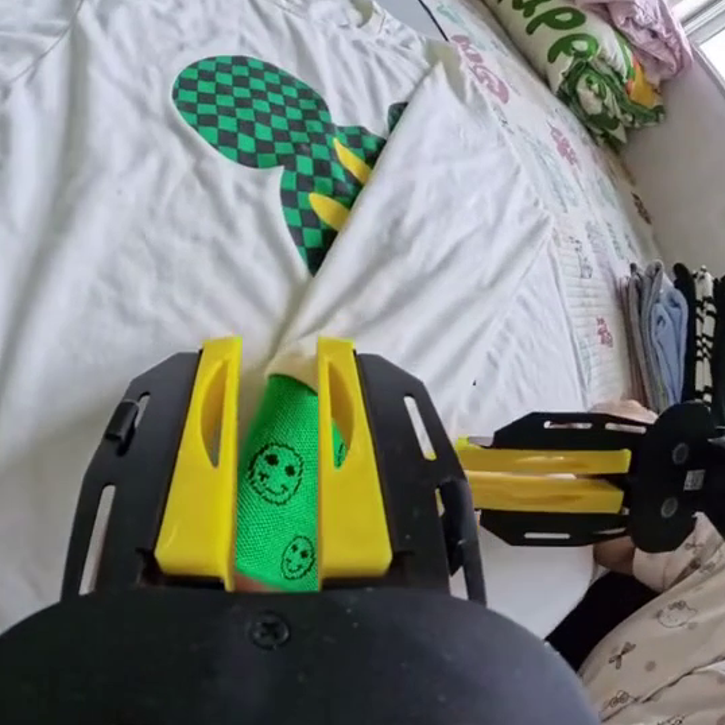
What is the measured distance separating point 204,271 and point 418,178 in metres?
0.25

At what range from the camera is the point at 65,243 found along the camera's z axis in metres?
0.18

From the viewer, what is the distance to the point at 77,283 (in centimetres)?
18.3

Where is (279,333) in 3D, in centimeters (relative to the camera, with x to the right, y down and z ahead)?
(-5.7, -2.0, 25.7)

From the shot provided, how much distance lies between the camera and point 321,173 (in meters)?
0.31

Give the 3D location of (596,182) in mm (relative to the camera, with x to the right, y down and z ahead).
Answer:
(752, -525, 996)

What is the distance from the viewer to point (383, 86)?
402mm

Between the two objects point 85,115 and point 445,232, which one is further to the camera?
point 445,232

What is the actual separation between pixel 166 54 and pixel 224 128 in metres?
0.11

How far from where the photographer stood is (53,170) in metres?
0.18

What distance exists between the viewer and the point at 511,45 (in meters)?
1.06

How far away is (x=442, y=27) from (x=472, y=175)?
57.1cm

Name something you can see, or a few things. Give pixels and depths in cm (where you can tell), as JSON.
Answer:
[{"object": "white short sleeve shirt", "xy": [100, 213], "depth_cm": 19.5}, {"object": "green checkered graphic", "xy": [262, 124], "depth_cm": 28.4}, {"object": "green-lettered pillow", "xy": [558, 26]}]

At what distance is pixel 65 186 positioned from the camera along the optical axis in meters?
0.18

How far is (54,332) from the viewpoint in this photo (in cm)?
17.1

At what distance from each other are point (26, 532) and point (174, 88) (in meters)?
0.36

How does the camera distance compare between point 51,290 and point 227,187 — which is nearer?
point 51,290

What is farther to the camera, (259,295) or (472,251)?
(472,251)
